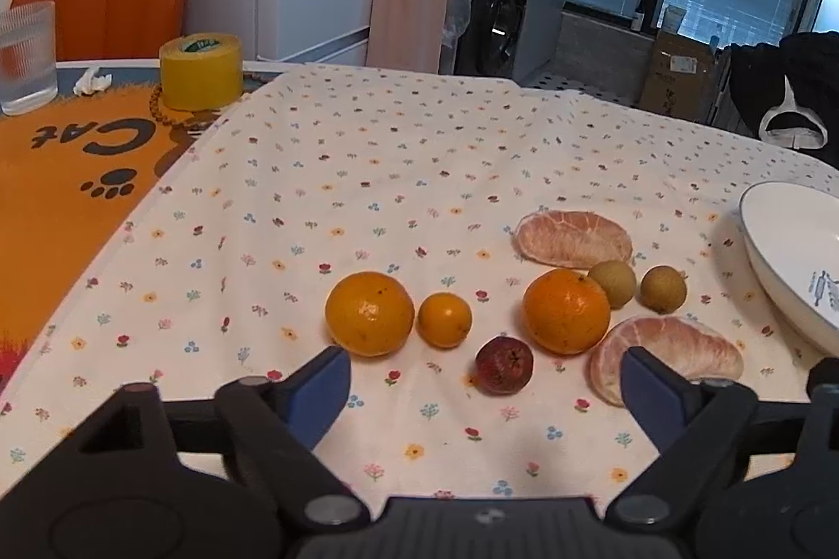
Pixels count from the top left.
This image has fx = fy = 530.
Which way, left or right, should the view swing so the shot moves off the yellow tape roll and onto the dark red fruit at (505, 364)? Right
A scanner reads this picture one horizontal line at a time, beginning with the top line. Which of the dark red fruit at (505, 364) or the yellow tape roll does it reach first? The yellow tape roll
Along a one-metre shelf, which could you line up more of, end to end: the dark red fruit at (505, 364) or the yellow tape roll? The dark red fruit
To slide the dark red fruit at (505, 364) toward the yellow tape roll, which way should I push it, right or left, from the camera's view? Left
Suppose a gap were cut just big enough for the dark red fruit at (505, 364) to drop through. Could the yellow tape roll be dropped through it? No
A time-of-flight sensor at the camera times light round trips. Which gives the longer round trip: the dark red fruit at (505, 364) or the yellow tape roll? The yellow tape roll
